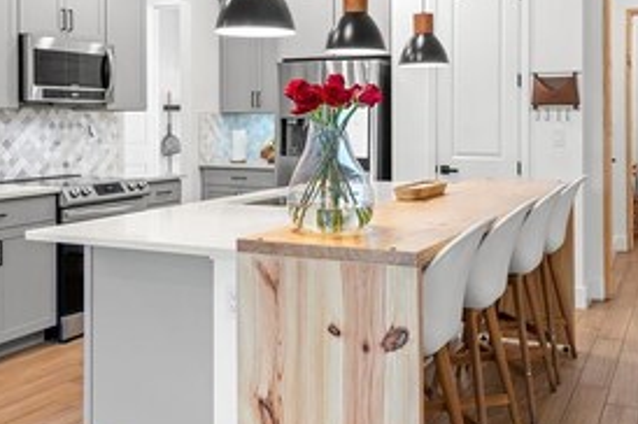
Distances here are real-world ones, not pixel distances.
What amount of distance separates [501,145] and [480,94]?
1.30 ft

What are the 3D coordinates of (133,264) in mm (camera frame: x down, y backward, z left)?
(179, -2809, 653)

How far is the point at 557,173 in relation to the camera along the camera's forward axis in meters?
5.56

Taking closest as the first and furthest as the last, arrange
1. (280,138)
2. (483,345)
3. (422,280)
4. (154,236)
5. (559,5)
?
1. (422,280)
2. (154,236)
3. (483,345)
4. (559,5)
5. (280,138)

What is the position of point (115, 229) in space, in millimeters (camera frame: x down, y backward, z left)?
(56, -2760, 710)

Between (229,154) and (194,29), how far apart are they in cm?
116

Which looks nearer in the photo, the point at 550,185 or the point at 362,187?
the point at 362,187

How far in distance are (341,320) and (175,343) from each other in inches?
33.7

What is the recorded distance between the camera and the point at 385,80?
6.12 m

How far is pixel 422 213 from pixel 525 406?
1159 mm

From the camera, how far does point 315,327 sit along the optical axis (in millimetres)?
2156

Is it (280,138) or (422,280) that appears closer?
(422,280)

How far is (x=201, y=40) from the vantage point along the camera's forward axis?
6.68m

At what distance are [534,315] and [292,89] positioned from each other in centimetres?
210

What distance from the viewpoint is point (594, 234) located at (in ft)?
18.6

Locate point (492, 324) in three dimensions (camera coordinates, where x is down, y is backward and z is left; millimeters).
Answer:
(418, -3116, -654)

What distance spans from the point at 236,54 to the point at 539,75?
2.58 metres

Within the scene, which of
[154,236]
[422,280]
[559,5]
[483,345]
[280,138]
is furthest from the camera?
[280,138]

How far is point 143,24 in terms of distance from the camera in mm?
5553

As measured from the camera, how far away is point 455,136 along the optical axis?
231 inches

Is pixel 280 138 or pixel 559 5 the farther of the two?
pixel 280 138

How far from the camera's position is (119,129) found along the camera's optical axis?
5.83 m

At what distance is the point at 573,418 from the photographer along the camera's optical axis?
3484 millimetres
